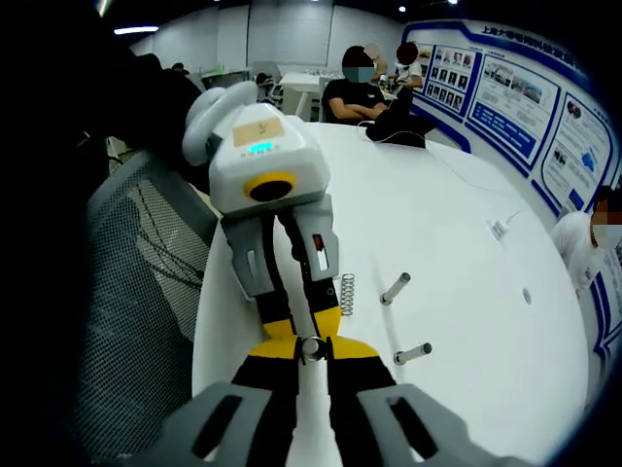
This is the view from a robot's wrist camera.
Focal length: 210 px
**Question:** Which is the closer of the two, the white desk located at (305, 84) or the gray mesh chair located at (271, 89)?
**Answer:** the white desk

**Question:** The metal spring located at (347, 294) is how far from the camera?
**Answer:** 236 millimetres

